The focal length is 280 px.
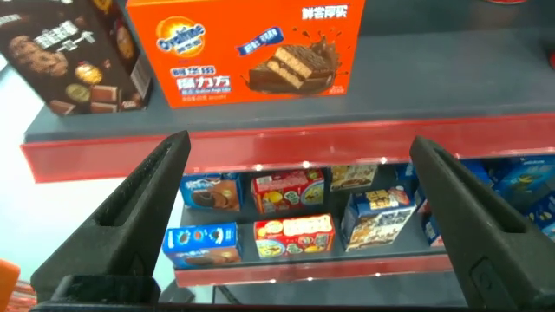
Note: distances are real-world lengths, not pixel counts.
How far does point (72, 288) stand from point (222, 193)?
0.535 m

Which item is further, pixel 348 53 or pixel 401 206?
pixel 401 206

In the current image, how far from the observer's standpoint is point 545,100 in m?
0.250

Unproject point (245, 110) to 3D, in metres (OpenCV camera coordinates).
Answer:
(-0.027, -0.045, 0.253)

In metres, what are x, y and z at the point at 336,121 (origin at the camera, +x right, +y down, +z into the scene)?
(0.052, -0.034, 0.245)

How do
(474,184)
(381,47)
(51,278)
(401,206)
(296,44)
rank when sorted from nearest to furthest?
1. (51,278)
2. (474,184)
3. (296,44)
4. (381,47)
5. (401,206)

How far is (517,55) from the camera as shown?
0.960 ft

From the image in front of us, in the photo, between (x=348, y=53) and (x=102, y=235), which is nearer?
(x=102, y=235)

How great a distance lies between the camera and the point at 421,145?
0.117 meters

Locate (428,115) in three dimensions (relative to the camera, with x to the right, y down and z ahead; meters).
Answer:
(0.132, -0.039, 0.244)

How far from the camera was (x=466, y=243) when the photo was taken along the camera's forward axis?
8.8cm

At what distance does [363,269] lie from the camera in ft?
1.770

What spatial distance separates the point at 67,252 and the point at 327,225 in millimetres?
470

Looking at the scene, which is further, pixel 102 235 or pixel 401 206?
pixel 401 206

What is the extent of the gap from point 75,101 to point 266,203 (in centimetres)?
40.2

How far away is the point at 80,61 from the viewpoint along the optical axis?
0.223 meters

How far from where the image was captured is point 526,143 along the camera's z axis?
0.804ft

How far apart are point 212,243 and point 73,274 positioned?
45.2cm

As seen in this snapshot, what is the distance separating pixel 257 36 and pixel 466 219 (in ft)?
0.600

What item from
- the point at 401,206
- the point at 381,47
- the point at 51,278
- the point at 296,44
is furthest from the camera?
the point at 401,206

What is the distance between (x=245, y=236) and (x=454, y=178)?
50.7cm

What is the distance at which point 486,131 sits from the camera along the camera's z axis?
24.1 centimetres

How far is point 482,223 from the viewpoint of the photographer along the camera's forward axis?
0.082 meters
